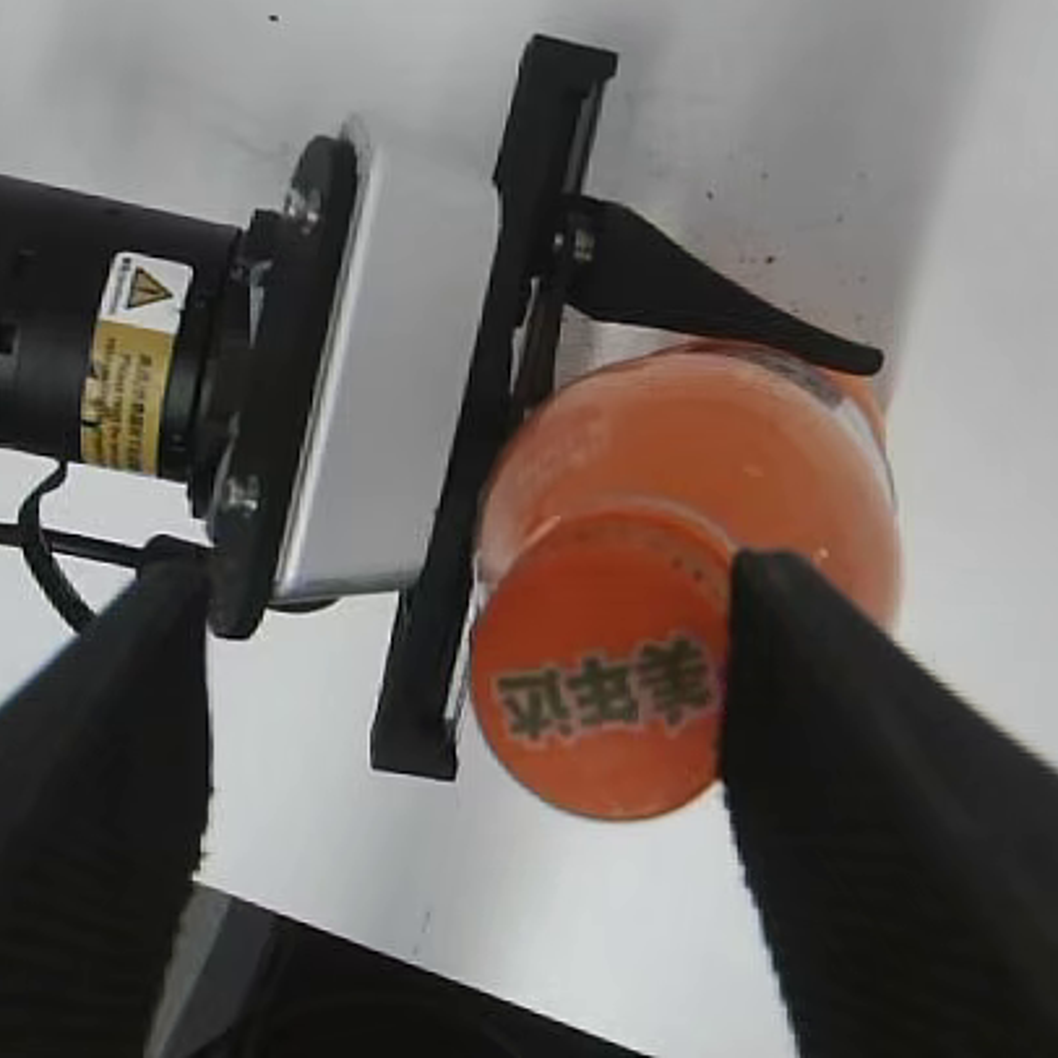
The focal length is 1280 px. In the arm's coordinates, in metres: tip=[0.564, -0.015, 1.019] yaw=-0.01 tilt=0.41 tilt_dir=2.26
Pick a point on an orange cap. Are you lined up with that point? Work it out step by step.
Orange cap: at (600, 642)
Going straight down, the gripper lands at: (494, 626)
Offset right in the picture ≈ 0.011 m
Offset up in the picture ≈ -0.001 m
Picture right, in the arm's axes = (cos(yaw), sin(yaw)) = (cos(-0.01), sin(-0.01)) = (1.000, -0.010)
Picture up, in the arm's axes = (-sin(yaw), cos(yaw)) = (0.010, 1.000)
Move = offset right × picture right + offset up × picture up = 0.011 × (1.000, -0.010) + (-0.001) × (0.010, 1.000) = (0.011, -0.001) m
Target = tip + move = (0.564, -0.015) + (0.011, -0.001) = (0.575, -0.016) m
Distance to move = √(0.011² + (-0.001)²) = 0.011 m
Lined up (within 0.02 m)? 0.011 < 0.02, so yes
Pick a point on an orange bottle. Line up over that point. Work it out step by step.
Orange bottle: at (689, 457)
Going straight down, the gripper lands at: (494, 626)
Offset right in the picture ≈ 0.016 m
Offset up in the picture ≈ 0.011 m
Picture right, in the arm's axes = (cos(yaw), sin(yaw)) = (cos(-0.01), sin(-0.01)) = (1.000, -0.010)
Picture up, in the arm's axes = (-sin(yaw), cos(yaw)) = (0.010, 1.000)
Move = offset right × picture right + offset up × picture up = 0.016 × (1.000, -0.010) + 0.011 × (0.010, 1.000) = (0.016, 0.011) m
Target = tip + move = (0.564, -0.015) + (0.016, 0.011) = (0.580, -0.004) m
Distance to move = √(0.016² + 0.011²) = 0.019 m
Lined up before the move (within 0.02 m)? 0.019 < 0.02, so yes
